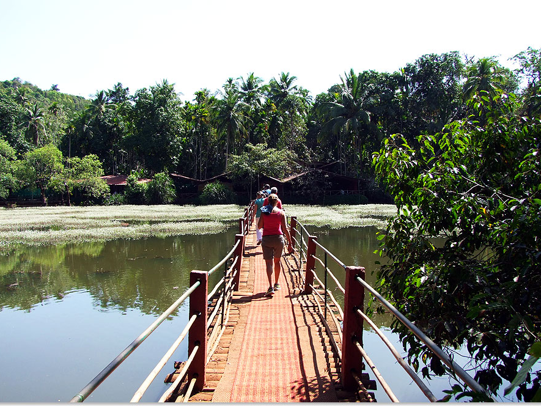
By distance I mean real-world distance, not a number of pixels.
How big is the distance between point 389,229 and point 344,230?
18.1 m

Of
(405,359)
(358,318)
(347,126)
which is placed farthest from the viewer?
(347,126)

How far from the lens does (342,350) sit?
144 inches

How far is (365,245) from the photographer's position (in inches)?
696

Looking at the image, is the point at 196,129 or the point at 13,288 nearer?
the point at 13,288

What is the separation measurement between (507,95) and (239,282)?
5.33 m

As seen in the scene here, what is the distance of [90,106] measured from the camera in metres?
53.7

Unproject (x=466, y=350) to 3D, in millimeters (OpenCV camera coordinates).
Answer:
(3118, 2343, 6838)

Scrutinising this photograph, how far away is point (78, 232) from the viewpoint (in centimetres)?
2052

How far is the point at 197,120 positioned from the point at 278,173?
43.4ft

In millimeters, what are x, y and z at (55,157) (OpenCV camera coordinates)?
(-20237, -4285, 40330)

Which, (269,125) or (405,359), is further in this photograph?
(269,125)

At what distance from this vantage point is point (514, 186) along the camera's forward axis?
3757 mm

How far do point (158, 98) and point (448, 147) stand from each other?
45.4m

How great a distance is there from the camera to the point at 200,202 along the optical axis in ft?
134

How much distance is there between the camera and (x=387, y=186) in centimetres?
419

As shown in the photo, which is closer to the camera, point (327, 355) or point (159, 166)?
point (327, 355)

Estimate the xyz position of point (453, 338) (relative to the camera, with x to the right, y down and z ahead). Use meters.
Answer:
(1.36, 1.00, 3.18)

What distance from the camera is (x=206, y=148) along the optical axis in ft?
170

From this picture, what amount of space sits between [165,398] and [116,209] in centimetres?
3473

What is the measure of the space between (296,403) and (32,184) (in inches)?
1720

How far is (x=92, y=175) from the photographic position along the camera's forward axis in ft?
136

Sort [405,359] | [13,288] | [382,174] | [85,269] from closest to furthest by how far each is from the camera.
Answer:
[382,174]
[405,359]
[13,288]
[85,269]
